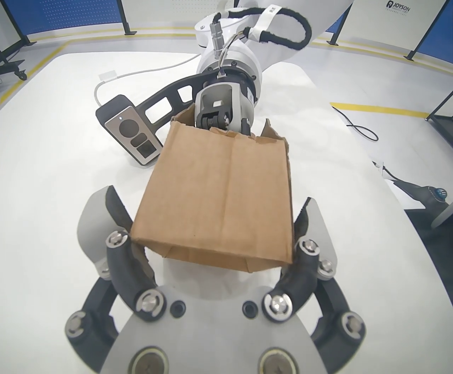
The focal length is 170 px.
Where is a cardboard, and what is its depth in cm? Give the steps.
Position in the image: (216, 203)
Endpoints: (151, 176), (291, 203)
Apparent span = √((291 - 151)² + (203 - 176)²) = 143 px
Actual span ≈ 8.2 cm
Distance = focal length · actual span / apparent span = 170 · 8.2 / 143 = 9.7 cm
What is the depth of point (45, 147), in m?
0.207
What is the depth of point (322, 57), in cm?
199.0
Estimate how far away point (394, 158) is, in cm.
111.0
